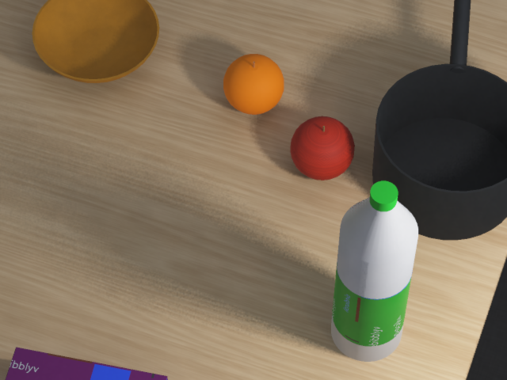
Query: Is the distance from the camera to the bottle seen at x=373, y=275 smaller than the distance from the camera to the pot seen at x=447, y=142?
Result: yes
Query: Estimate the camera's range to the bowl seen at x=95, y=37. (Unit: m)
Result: ~2.31 meters
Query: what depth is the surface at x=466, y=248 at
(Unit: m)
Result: ~2.13 meters
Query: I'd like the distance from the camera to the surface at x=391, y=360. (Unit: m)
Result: ~2.04 meters
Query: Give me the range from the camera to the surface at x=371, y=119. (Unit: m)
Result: ~2.24 meters
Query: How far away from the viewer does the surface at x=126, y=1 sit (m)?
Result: ~2.31 meters
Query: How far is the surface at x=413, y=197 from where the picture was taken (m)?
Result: ~2.07 meters
